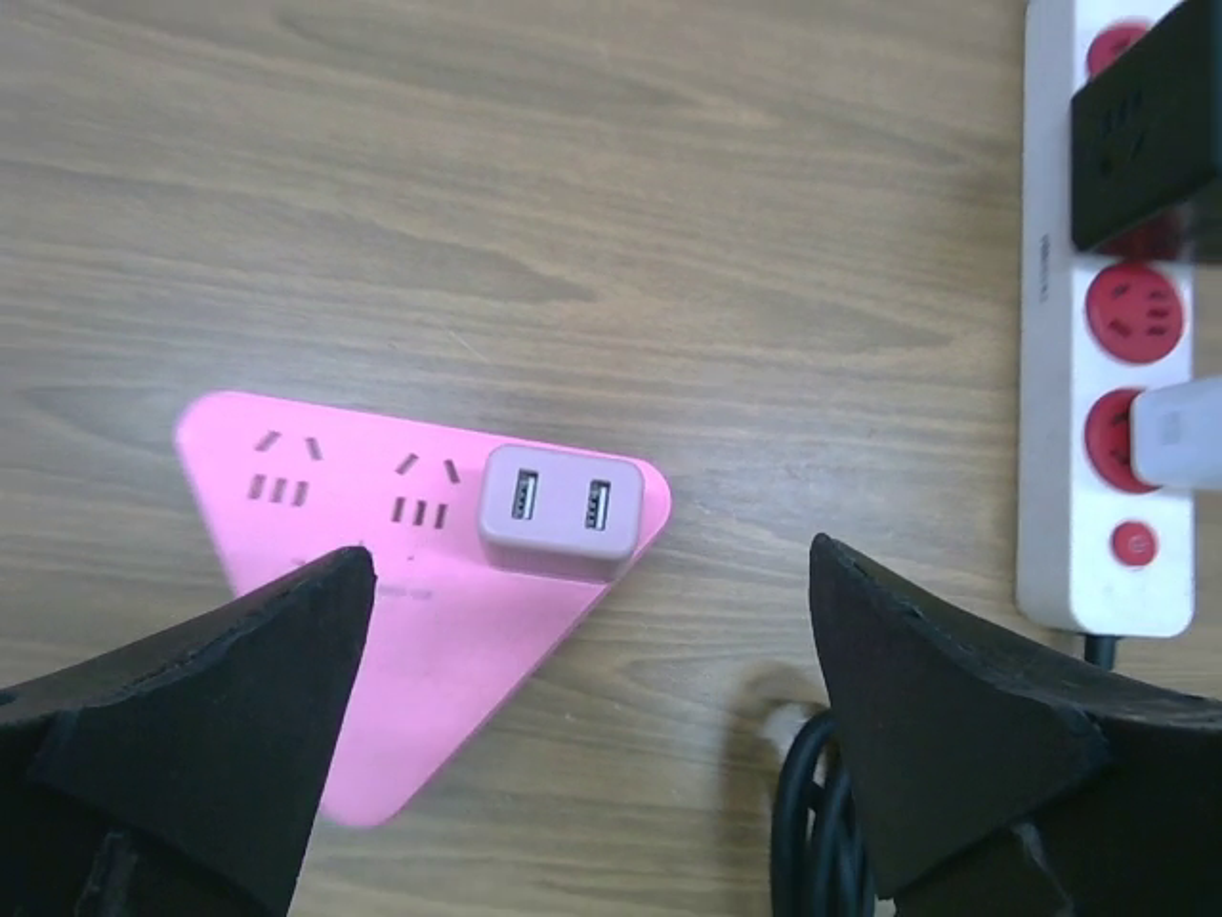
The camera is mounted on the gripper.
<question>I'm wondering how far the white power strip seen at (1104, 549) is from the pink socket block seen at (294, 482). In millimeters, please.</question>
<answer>The distance is about 262 millimeters.</answer>
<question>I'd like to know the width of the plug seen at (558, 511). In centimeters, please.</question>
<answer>Approximately 4.0 centimeters.</answer>
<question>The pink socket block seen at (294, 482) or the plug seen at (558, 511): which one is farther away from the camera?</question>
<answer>That would be the pink socket block.</answer>
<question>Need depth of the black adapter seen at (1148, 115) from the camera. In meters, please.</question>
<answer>Around 0.223 meters.</answer>
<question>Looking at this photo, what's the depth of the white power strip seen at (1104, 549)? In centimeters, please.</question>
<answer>Maybe 25.3 centimeters.</answer>
